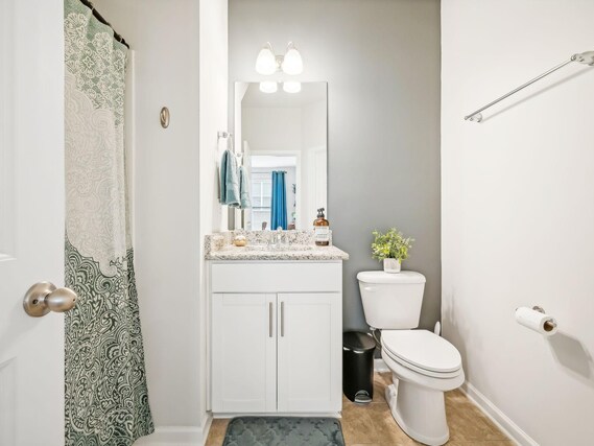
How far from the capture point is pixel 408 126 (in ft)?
7.30

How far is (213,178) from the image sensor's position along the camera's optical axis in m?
1.78

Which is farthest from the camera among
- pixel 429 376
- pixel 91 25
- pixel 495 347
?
pixel 495 347

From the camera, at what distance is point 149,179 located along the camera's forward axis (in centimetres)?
144

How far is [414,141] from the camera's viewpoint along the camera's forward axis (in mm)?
2226

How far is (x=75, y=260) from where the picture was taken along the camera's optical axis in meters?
1.09

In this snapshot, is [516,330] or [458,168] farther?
[458,168]

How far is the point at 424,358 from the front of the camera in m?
1.48

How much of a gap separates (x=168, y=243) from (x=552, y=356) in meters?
1.76

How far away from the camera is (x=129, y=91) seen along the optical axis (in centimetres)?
141

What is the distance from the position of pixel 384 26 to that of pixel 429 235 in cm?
152

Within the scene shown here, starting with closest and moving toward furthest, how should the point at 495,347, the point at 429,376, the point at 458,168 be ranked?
the point at 429,376
the point at 495,347
the point at 458,168

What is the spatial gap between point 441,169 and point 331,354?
1.49m

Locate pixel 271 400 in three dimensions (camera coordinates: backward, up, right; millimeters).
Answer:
(-1634, -936, -133)

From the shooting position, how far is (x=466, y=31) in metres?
1.95

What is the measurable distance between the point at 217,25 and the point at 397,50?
1245 millimetres

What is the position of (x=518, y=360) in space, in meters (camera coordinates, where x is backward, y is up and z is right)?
(-1.52, -0.67, 1.07)

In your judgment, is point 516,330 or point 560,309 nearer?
point 560,309

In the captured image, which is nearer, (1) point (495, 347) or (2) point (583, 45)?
(2) point (583, 45)

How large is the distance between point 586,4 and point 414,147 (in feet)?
3.61

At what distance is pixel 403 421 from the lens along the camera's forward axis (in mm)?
1626

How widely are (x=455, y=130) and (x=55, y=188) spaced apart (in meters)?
2.18

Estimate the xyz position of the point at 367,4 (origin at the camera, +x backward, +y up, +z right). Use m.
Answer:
(-2.20, 1.54, 0.50)
